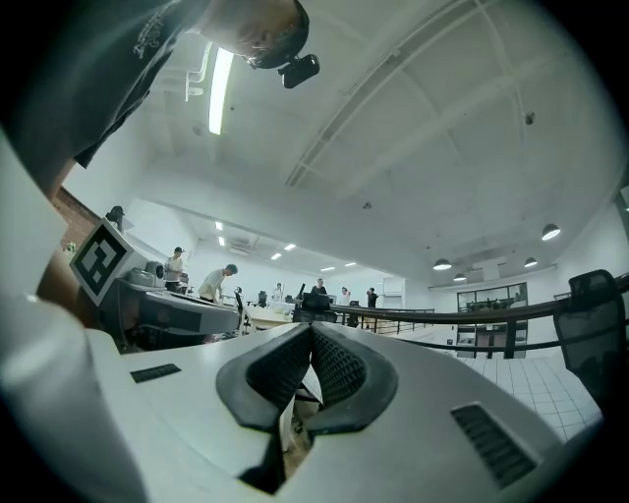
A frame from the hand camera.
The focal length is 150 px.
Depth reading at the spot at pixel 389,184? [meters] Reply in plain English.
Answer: From where the picture was taken, the spot at pixel 389,184 is about 2.85 m away.
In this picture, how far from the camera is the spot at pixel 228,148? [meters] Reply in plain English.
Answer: The photo places the spot at pixel 228,148 at a depth of 2.35 m.
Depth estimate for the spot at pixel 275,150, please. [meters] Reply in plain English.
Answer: The camera sees the spot at pixel 275,150 at a depth of 2.42 m.
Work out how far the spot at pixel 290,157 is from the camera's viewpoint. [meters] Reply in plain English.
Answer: In camera coordinates, the spot at pixel 290,157 has a depth of 2.54 m.
